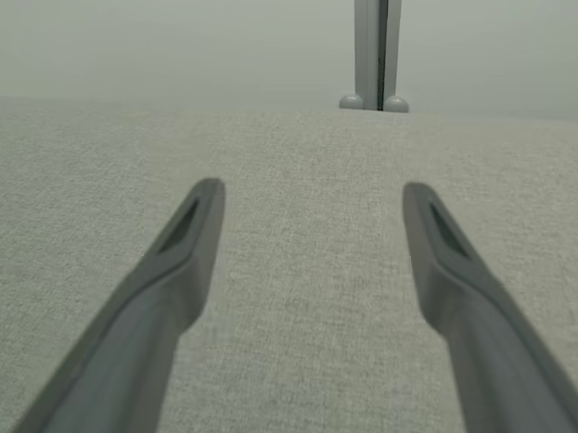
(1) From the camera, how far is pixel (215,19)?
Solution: About 67.7 centimetres.
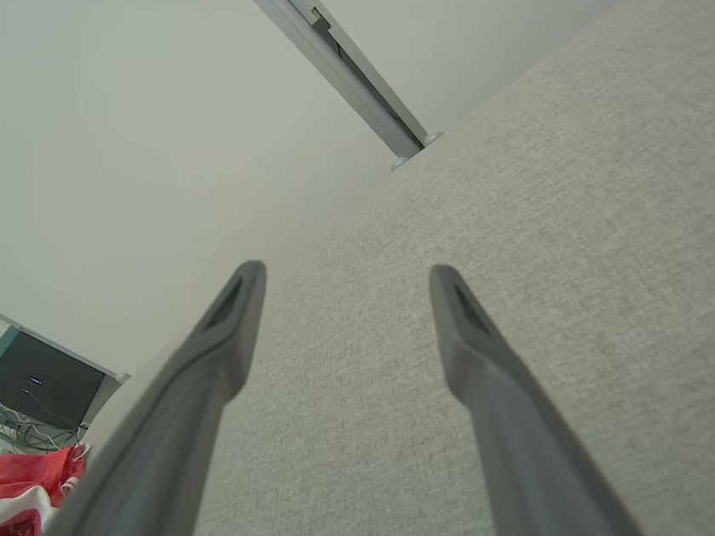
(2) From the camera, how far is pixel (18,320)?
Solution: About 99.6 centimetres.
